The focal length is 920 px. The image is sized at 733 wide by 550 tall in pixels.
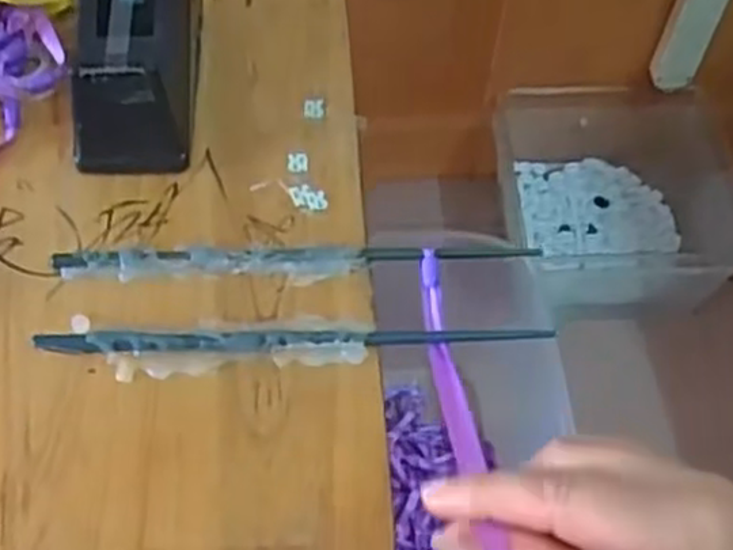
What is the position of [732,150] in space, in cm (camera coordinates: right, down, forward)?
(51.9, -17.5, 136.9)

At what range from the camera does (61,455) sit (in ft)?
1.262

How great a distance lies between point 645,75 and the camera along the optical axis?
52.89 inches

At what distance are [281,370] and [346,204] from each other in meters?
0.107

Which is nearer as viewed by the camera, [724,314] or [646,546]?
[646,546]

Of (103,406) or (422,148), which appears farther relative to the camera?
(422,148)

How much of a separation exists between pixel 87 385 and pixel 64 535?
0.071 metres

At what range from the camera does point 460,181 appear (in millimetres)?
1412

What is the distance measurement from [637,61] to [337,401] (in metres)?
1.043

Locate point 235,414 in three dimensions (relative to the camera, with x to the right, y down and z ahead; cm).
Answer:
(-5.8, 6.2, 40.0)

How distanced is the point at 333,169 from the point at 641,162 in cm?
104.7

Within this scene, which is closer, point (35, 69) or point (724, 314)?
point (35, 69)

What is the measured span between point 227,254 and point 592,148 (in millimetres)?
1085

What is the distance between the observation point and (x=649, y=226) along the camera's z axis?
1.384m

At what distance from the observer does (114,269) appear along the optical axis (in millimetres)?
438

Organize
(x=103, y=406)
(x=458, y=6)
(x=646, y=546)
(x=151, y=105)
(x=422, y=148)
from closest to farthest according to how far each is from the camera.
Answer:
(x=646, y=546)
(x=103, y=406)
(x=151, y=105)
(x=458, y=6)
(x=422, y=148)

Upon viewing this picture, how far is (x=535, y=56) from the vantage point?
129.2 centimetres

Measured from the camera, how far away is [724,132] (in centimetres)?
138.0

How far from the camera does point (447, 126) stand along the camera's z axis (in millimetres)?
1352

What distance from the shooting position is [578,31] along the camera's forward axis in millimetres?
1266

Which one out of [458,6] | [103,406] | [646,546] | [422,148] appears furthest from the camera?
[422,148]

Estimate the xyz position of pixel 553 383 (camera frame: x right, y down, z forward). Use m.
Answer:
(0.200, 0.118, 1.002)

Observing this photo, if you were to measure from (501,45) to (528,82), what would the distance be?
0.081 m
